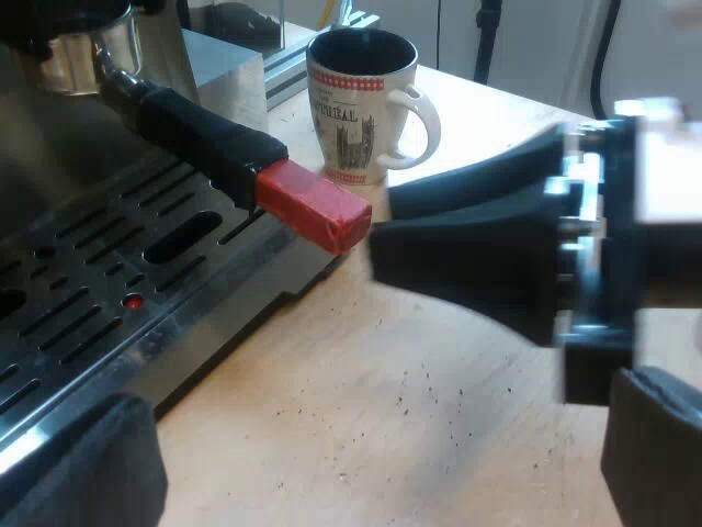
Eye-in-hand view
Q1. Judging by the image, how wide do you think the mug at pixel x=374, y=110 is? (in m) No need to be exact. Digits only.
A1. 0.08

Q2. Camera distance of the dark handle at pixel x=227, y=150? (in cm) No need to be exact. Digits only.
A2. 29

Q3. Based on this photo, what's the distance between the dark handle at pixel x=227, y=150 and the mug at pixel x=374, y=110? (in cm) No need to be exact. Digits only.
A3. 22

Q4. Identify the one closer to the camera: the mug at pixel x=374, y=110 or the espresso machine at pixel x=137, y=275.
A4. espresso machine

